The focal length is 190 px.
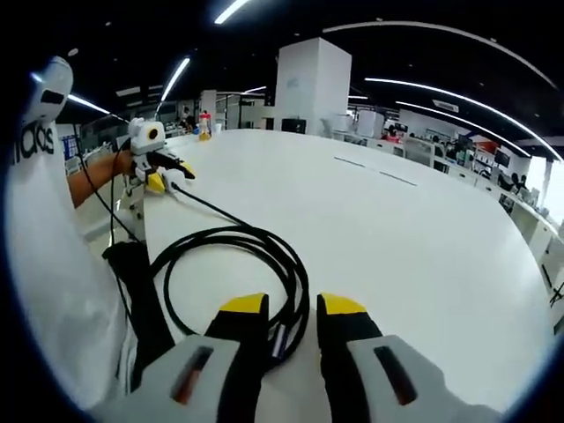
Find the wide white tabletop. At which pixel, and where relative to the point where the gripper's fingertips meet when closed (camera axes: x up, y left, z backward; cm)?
(414, 238), offset (2.4, -15.5, -8.7)

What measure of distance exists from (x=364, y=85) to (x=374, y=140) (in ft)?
12.75

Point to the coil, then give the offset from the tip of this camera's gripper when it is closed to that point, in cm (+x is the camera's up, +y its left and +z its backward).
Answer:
(233, 256), offset (1.7, 6.8, -4.3)

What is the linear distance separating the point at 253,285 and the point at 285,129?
10.907 ft

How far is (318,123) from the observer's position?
3003mm

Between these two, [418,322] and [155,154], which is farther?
[155,154]

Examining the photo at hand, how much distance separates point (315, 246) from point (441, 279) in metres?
0.15

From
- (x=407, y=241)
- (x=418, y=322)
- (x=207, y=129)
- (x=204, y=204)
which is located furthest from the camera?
(x=207, y=129)

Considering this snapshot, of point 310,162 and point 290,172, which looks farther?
point 310,162

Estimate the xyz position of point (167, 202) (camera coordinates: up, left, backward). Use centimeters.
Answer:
(2.2, 20.6, -25.8)

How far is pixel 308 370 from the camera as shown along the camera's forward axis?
0.273ft

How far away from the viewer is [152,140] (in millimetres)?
289

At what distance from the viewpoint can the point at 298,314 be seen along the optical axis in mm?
118

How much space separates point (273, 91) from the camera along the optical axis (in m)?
3.36

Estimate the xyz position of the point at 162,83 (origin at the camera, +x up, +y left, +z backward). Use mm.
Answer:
(4268, 4185, -3713)

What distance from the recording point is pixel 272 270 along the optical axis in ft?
0.52

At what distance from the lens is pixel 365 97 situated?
5.10 meters

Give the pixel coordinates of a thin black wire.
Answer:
(112, 214)

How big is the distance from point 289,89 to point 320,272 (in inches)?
148.12

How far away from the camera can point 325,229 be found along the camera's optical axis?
0.729 feet
